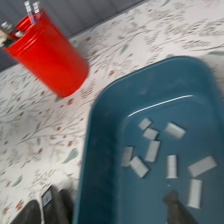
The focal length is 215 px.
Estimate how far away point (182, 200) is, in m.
0.232
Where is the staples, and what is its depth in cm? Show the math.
Location: (201, 166)
Opposite edges: (190, 172), (213, 160)
Apparent size = √((213 − 190)² + (172 − 160)²) = 26 px
Real size ≈ 2.7 cm
Depth = focal length × real size / apparent size = 215 × 2.7 / 26 = 22.3 cm
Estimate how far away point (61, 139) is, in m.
0.413
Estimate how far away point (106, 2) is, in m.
0.595
